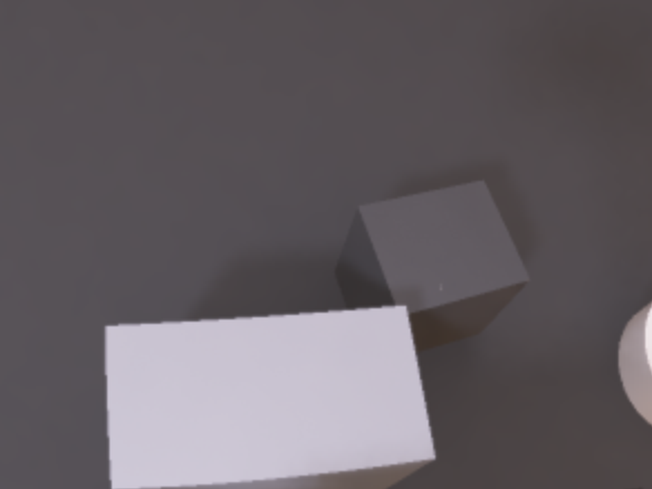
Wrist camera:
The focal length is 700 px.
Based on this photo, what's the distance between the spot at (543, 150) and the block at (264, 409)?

~17.8 centimetres

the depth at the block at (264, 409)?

~15.8 centimetres

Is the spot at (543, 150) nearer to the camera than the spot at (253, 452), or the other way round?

the spot at (253, 452)

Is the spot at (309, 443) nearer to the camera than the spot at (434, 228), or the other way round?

the spot at (309, 443)

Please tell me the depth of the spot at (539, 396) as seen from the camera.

~23.0 centimetres

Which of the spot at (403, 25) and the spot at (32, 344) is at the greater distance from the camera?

the spot at (403, 25)

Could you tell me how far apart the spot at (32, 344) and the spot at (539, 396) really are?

~16.9 centimetres

